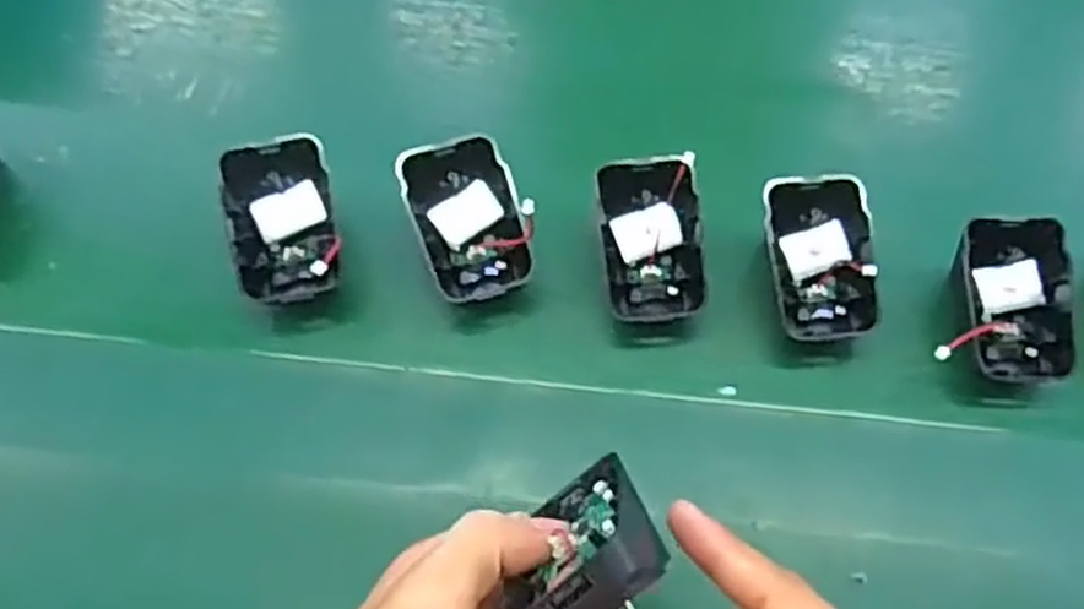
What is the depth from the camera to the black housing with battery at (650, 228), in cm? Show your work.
Edge pixels: (644, 159), (660, 324)
Real span parallel to the image plane ≈ 7.2 cm
Apparent span = √((660 - 644)² + (324 - 159)²) = 166 px
Focal length ≈ 940 px
Distance from the camera = focal length · real span / apparent span = 940 · 7.2 / 166 = 40.8 cm
